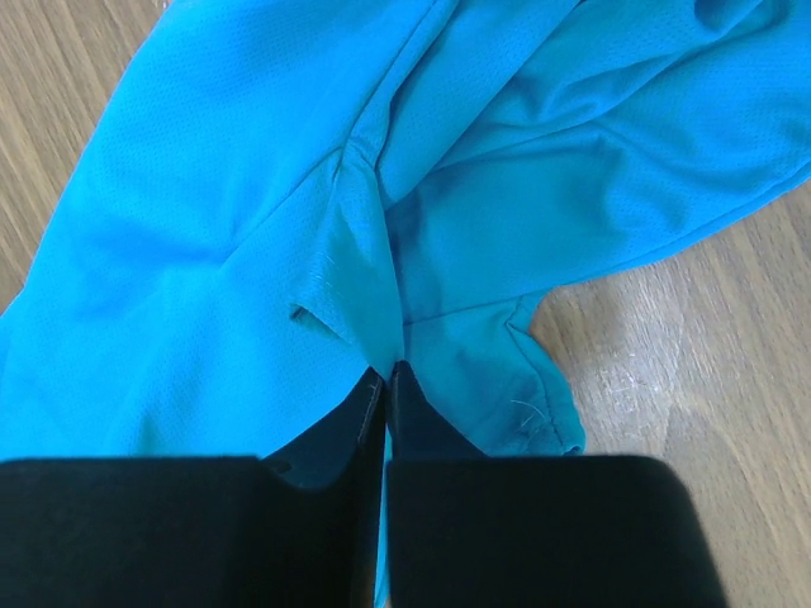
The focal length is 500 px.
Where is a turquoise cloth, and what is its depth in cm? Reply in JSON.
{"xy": [322, 189], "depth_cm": 14.6}
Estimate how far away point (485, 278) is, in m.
0.161
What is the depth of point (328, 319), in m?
0.142
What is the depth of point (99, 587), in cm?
2.9
